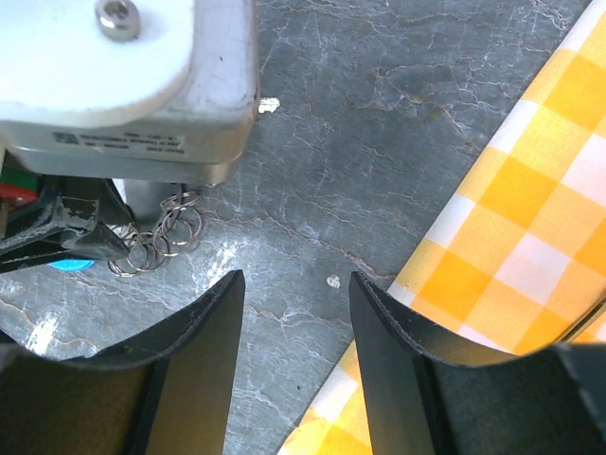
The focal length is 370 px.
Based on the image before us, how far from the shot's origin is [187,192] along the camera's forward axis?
211mm

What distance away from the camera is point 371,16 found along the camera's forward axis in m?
0.191

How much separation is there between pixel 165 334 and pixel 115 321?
0.521 ft

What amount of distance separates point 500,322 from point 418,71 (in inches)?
5.09

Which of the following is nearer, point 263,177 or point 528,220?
point 528,220

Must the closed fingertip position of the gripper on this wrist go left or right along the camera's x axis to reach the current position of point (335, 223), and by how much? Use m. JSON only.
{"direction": "right", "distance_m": 0.020}

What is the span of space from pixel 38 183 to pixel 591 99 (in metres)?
0.213

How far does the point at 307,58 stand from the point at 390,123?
0.189ft

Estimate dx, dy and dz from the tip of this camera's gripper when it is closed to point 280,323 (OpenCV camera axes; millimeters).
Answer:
(-9, 31, 52)

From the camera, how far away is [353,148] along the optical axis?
0.193 meters

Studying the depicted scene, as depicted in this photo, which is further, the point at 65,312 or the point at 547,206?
the point at 65,312

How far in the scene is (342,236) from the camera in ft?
0.637

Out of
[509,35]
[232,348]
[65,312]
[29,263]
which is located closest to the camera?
[232,348]

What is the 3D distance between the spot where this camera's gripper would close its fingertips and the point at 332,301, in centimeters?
5.3

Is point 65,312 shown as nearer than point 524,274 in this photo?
No

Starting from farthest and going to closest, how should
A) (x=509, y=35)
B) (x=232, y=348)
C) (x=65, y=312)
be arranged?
(x=65, y=312)
(x=509, y=35)
(x=232, y=348)

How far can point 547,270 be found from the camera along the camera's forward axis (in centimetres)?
17.0

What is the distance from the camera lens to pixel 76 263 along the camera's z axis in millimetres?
211

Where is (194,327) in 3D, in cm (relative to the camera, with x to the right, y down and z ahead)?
(-2.6, 2.4, 9.1)

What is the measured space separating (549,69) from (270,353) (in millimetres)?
195

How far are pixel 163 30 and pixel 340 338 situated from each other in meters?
0.171

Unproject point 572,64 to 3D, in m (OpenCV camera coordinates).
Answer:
(0.121, -0.073, 0.164)

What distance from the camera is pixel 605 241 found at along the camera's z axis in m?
0.166

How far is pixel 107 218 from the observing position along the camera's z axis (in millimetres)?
193

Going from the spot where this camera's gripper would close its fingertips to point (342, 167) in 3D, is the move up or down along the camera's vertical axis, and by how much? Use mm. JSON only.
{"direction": "up", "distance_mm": 53}

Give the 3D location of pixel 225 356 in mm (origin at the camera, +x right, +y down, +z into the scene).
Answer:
(-23, 40, 114)

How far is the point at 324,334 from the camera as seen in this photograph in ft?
0.643
